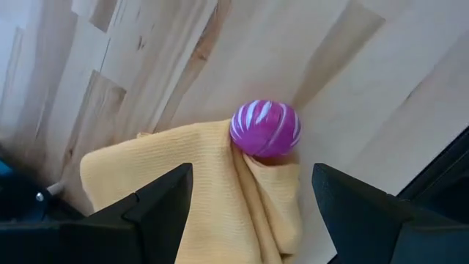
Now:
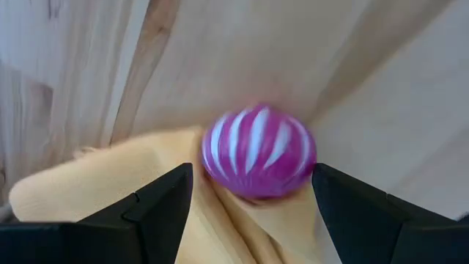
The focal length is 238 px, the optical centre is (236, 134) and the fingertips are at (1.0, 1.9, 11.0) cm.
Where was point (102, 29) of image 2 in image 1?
[166, 56]
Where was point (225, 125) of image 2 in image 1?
[244, 109]
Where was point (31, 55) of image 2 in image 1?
[119, 70]
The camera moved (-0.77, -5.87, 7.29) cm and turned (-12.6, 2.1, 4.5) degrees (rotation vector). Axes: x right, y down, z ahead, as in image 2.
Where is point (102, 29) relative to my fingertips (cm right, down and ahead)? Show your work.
In image 1: (166, 56)
Lens distortion: small
Without the rotation = (166, 56) rotated by (12.6, -2.1, -4.5) degrees = (140, -2)
Disparity in x = 140 - 102 = 38 px
Pixels from centre = 140 - 236 = -96 px
Depth = (focal length * move right - pixels from centre * move ahead) / disparity = (238 * (-0.77) - (-96) * 7.29) / 38 = (-183.26 - (-699.84)) / 38 = 516.58 / 38 = 13.6 cm
Right of the camera ≈ -7.8 cm
Down from the camera ≈ -6.1 cm
From the fingertips = (right, down, depth) - fingertips = (-7.8, -6.1, 13.6) - (1.0, 1.9, 11.0) = (-8.8, -8.0, 2.6) cm
Would the fingertips close on that exact spot? no
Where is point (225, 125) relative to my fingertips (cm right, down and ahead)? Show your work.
In image 1: (244, 109)
Lens distortion: small
Without the rotation = (244, 109) rotated by (12.6, -2.1, -4.5) degrees = (231, 54)
Disparity in y = 54 - 125 = -71 px
Pixels from centre = 54 - 134 = -80 px
Depth = (focal length * move down - pixels from centre * move ahead) / disparity = (238 * (-5.87) - (-80) * 7.29) / (-71) = (-1397.06 - (-583.2)) / (-71) = -813.86 / (-71) = 11.5 cm
Right of the camera = (x - centre x) * depth / focal length = (225 - 236) * 11.5 / 238 = -0.5 cm
Down from the camera = (y - centre y) * depth / focal length = (125 - 134) * 11.5 / 238 = -0.4 cm
From the fingertips = (right, down, depth) - fingertips = (-0.5, -0.4, 11.5) - (1.0, 1.9, 11.0) = (-1.5, -2.3, 0.5) cm
Would the fingertips close on that exact spot? no
